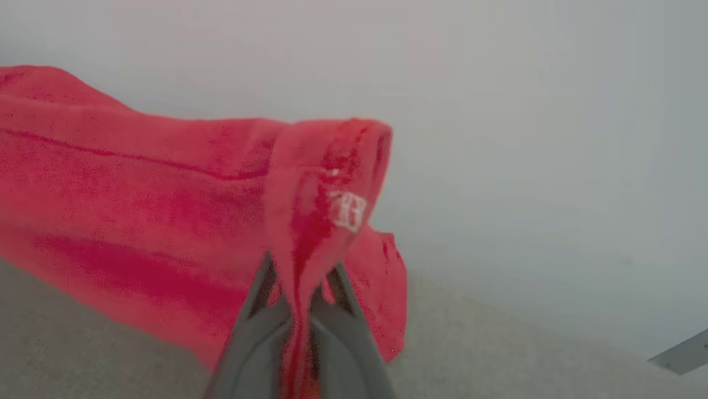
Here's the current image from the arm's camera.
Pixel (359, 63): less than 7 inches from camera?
No.
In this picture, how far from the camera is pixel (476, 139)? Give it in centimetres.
36.8 centimetres.
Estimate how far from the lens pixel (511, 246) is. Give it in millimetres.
451 millimetres.
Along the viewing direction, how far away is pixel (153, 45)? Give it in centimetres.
36.2 centimetres.
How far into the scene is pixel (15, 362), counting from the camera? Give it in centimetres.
19.4 centimetres.
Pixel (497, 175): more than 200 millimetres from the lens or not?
Yes.
